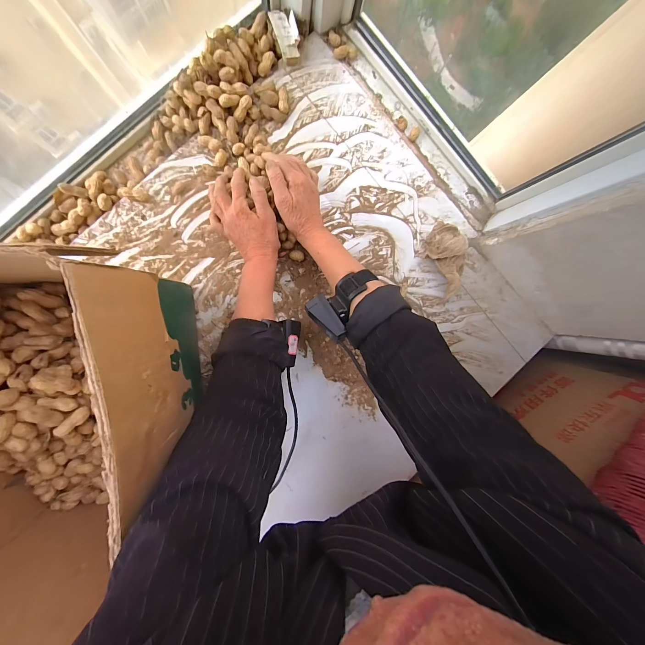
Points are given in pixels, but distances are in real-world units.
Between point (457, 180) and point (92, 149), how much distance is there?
58.2cm

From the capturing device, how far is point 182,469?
0.732 feet

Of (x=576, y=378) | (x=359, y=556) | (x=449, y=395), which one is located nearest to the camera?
(x=359, y=556)

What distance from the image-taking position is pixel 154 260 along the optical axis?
0.440 metres

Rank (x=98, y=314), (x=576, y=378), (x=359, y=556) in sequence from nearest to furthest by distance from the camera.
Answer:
(x=359, y=556) → (x=98, y=314) → (x=576, y=378)

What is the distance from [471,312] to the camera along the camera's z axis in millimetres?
512

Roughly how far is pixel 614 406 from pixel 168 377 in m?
0.622

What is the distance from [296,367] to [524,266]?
0.415 m

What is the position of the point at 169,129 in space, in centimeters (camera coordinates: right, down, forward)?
(-23.5, -29.7, 42.7)

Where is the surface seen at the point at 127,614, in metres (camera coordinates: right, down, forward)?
(-0.104, 0.155, 0.148)

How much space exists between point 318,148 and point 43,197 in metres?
0.416

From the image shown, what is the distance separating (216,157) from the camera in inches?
16.94

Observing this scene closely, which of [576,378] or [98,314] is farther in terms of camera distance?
[576,378]

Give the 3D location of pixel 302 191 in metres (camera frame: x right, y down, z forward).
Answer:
(-0.029, -0.188, 0.397)

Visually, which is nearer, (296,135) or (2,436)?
(2,436)

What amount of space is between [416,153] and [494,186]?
143 millimetres

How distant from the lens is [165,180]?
1.424 feet

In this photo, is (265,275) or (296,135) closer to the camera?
(265,275)

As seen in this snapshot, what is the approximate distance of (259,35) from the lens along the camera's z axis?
415 millimetres

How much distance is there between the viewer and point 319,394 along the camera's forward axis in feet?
1.613

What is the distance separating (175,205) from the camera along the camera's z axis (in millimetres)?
439

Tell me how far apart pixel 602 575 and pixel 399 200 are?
0.483 meters

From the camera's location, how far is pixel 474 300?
511mm
